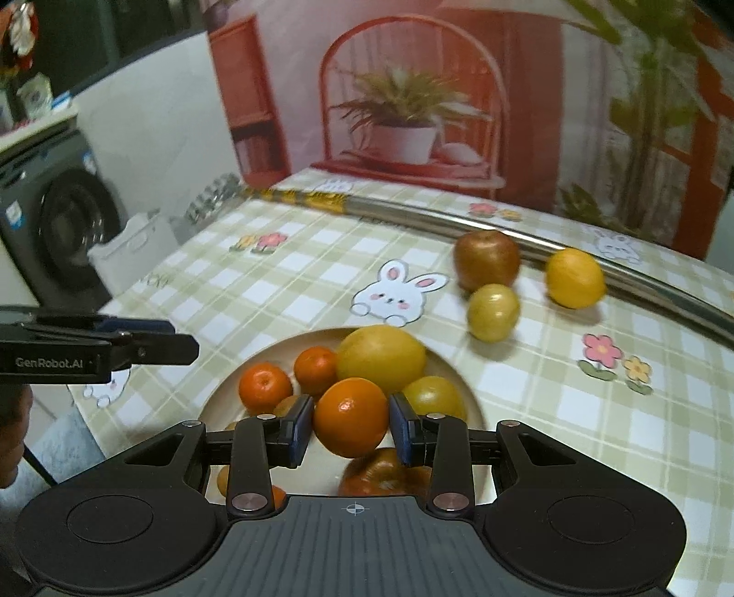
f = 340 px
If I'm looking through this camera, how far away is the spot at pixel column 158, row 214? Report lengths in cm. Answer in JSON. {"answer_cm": 110.1}
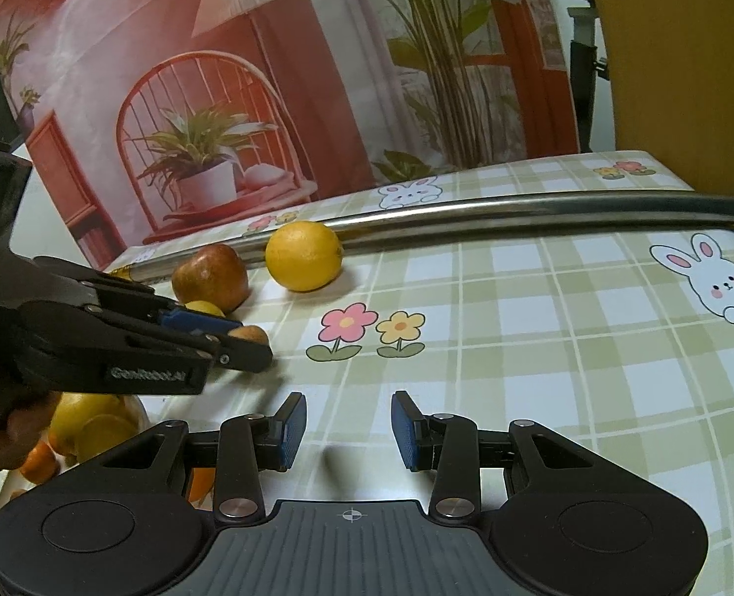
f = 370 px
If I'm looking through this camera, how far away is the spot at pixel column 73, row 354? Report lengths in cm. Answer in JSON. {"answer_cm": 10.1}
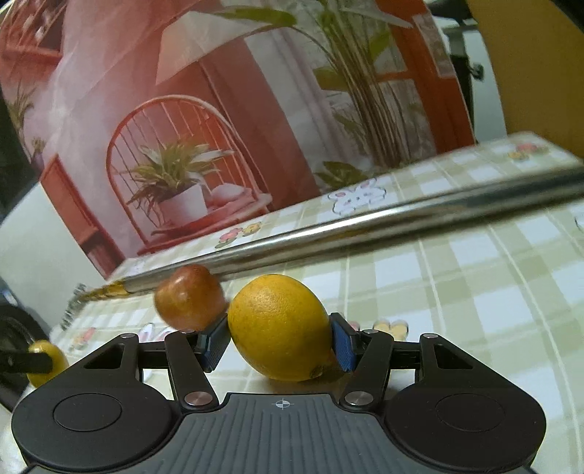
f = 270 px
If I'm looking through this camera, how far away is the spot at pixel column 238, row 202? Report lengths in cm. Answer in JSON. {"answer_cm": 64.8}
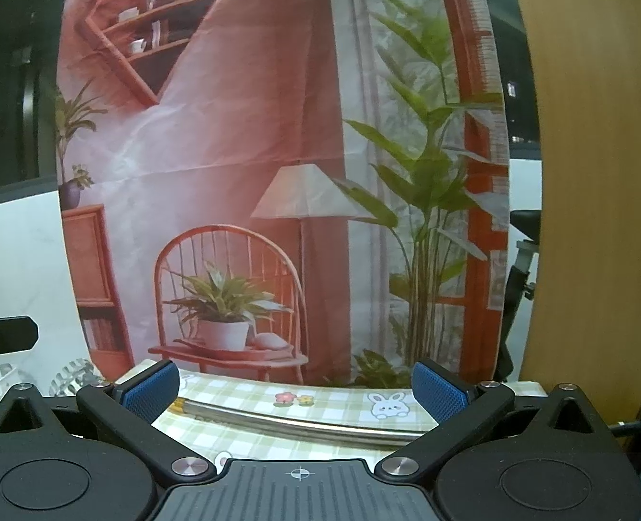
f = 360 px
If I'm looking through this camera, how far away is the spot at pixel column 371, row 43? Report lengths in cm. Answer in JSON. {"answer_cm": 70.6}
